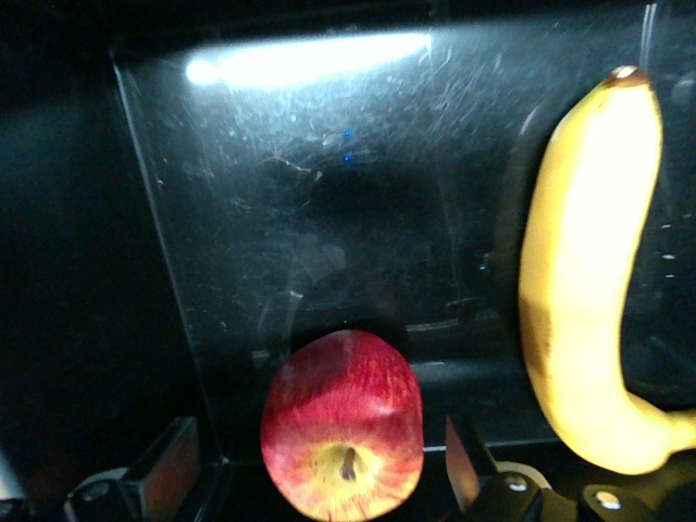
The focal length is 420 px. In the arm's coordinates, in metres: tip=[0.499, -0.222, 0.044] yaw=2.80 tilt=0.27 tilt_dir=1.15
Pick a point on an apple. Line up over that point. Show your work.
Apple: at (342, 424)
Where the gripper would land: (324, 425)
Gap right in the image ≈ 0.006 m
Gap up in the image ≈ 0.009 m
Image right, in the arm's axes = (cos(yaw), sin(yaw)) = (cos(2.80), sin(2.80)) = (-0.942, 0.335)
Image up, in the arm's axes = (-sin(yaw), cos(yaw)) = (-0.335, -0.942)
Move = gap right * image right + gap up * image up = 0.006 * (-0.942, 0.335) + 0.009 * (-0.335, -0.942) = (-0.009, -0.006) m
Goal = tip + move = (0.499, -0.222) + (-0.009, -0.006) = (0.490, -0.228) m
Length of the move = sqrt((-0.009)^2 + (-0.006)^2) = 0.011 m
Lined up before the move (within 0.02 m)? 0.011 < 0.02, so yes
